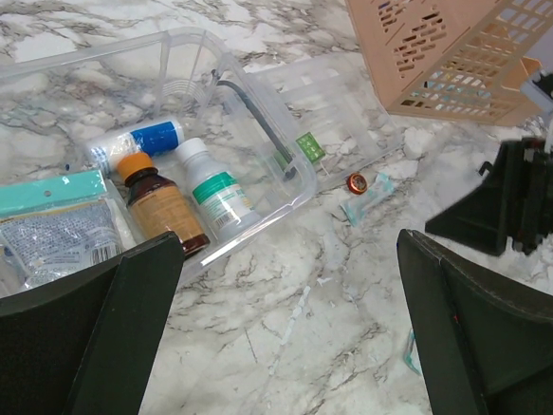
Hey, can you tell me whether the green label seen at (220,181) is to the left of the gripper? yes
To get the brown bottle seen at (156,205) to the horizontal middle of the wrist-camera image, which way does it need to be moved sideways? right
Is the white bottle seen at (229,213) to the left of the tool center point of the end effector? yes
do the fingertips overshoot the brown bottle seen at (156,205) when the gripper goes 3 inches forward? no
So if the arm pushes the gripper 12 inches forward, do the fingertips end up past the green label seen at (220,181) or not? yes
